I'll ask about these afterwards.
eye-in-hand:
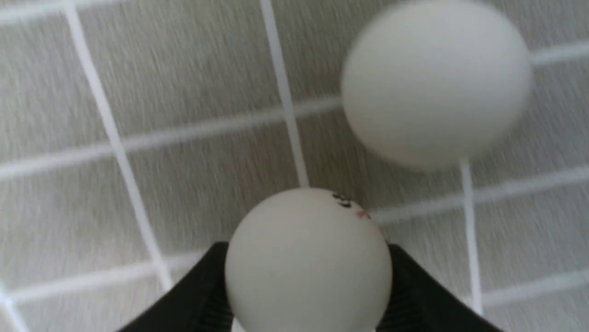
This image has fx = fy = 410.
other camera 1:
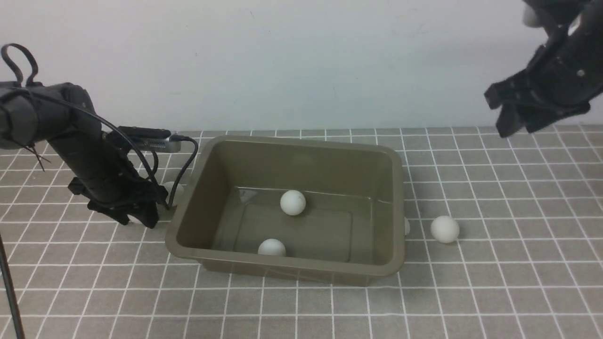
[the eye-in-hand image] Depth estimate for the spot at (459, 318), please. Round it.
Approximately 8 cm.

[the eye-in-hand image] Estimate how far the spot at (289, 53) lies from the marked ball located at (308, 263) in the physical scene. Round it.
About 6 cm, straight-line.

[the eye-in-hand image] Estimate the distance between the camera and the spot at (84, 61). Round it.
Depth: 11 cm.

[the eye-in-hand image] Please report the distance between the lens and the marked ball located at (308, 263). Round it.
Depth: 9 cm.

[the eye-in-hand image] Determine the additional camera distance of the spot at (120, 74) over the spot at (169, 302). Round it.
That's about 3 cm.

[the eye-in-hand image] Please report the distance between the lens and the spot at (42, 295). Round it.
13 cm from the camera.

